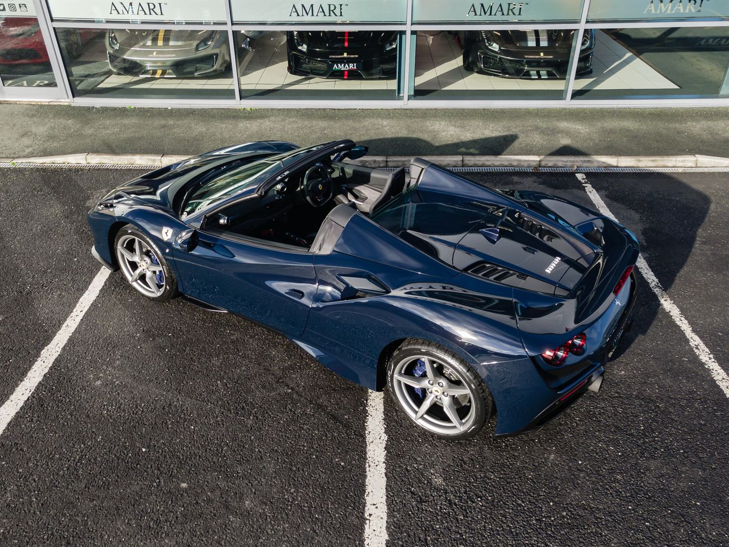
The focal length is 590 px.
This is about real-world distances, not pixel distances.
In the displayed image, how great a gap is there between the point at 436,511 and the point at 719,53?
887cm

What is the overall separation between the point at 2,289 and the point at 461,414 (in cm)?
426

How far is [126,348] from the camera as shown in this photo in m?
4.63

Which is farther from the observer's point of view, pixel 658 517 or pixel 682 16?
pixel 682 16

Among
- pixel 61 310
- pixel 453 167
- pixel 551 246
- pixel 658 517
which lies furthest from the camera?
pixel 453 167

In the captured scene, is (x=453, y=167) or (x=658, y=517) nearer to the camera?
(x=658, y=517)

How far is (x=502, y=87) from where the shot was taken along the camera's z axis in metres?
9.22

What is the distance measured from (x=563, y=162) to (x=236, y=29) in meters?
5.19

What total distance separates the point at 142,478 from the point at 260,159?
2851 millimetres

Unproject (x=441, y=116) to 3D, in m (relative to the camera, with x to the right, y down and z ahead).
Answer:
(1.17, -2.38, 8.91)

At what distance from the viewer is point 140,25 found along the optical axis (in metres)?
8.94

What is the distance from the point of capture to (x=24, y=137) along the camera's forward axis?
8.43m

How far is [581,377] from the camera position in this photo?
11.5ft

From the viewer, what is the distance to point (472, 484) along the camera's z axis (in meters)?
3.55

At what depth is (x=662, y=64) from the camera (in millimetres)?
9268

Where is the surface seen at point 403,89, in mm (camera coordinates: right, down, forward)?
(609, -2840, 9106)

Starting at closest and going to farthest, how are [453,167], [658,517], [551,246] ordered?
1. [658,517]
2. [551,246]
3. [453,167]

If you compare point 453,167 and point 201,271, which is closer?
point 201,271

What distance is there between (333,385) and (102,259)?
2.55 m

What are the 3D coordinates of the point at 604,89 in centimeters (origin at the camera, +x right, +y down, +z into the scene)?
(373, -285, 917)

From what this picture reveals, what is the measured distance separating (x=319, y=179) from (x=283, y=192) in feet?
1.04

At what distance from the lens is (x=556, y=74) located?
908 cm

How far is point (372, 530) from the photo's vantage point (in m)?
3.31
